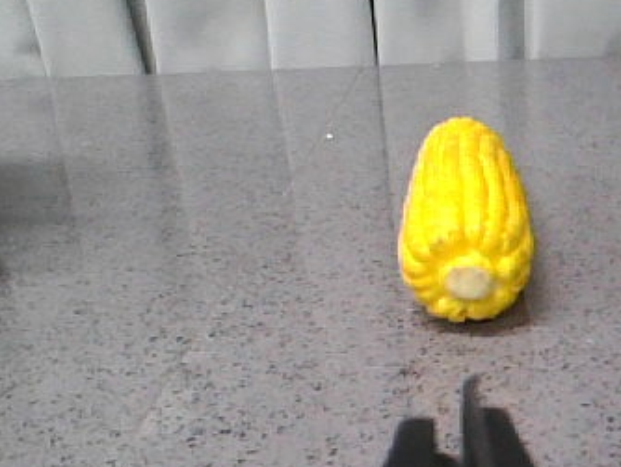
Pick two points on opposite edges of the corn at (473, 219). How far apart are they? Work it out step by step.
Actual size ≈ 4.9 cm
Edges: (402, 219), (528, 219)
Size in the image = 528 - 402 = 126 px
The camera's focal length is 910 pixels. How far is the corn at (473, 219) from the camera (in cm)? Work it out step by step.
Depth = focal length · actual size / size in the image = 910 · 4.9 / 126 = 35.4 cm
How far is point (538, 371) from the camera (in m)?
0.311
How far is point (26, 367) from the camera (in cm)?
33.5
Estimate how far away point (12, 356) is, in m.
0.343
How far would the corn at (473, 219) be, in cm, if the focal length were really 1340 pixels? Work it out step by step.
Depth = focal length · actual size / size in the image = 1340 · 4.9 / 126 = 52.1 cm
